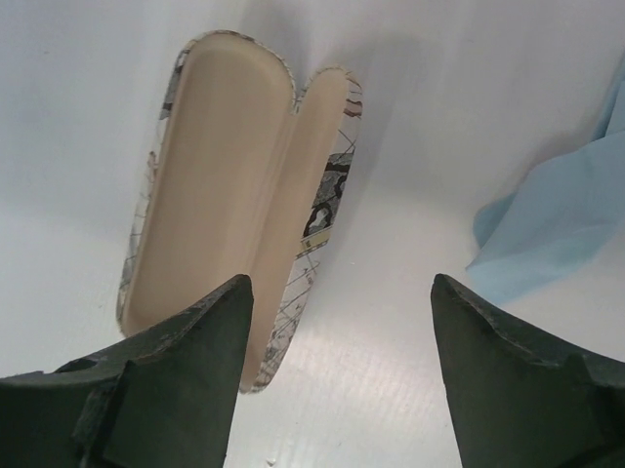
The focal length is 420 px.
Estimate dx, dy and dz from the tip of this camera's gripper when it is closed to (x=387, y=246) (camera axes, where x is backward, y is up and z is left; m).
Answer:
(-0.069, 0.011, -0.029)

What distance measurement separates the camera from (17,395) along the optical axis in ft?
0.148

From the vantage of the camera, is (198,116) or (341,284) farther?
(341,284)

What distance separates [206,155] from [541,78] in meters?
0.161

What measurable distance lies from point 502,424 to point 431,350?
0.142 meters

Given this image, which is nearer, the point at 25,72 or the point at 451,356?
the point at 451,356

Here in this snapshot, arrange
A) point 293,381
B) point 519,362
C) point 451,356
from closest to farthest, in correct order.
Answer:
point 519,362 < point 451,356 < point 293,381

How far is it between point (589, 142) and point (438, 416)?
0.160m

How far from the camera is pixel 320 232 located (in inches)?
6.88

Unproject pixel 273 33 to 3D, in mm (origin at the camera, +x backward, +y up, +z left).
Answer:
(-218, 104, 19)

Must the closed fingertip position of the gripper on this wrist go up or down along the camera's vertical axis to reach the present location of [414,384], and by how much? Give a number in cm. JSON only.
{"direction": "down", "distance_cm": 6.5}

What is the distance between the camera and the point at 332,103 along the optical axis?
174 mm

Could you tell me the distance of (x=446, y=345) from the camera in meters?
0.125

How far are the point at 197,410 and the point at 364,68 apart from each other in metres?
0.175

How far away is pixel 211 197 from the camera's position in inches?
8.38

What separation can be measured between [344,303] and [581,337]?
122 mm

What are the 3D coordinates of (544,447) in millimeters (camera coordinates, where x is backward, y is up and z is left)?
(-65, -35, -38)

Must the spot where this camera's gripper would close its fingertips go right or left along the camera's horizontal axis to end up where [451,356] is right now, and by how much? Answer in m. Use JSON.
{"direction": "right", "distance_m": 0.031}

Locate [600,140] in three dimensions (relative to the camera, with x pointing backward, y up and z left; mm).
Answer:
(-175, 41, -128)

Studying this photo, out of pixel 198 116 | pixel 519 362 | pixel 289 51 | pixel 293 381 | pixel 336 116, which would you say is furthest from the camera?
pixel 293 381

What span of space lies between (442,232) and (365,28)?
109 mm

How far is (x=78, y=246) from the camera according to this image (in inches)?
10.56

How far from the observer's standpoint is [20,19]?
0.256 m

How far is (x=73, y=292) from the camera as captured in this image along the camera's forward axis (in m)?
0.275

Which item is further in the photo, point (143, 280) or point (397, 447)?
point (397, 447)

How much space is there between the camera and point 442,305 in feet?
0.431

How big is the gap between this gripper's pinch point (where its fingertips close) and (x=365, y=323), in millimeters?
86
